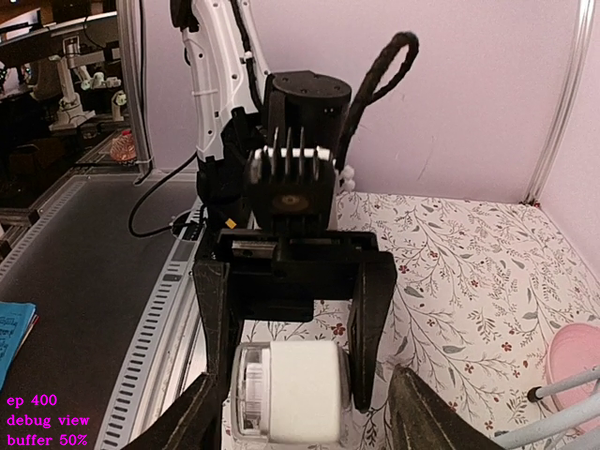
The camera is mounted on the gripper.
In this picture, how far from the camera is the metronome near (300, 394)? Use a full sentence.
Seen from the camera, the metronome near (300, 394) lies at a depth of 4.0 in.
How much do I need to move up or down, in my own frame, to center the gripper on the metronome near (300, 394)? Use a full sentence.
In the end effector frame, the vertical misalignment between the approach axis and the metronome near (300, 394) is 0.4 in down.
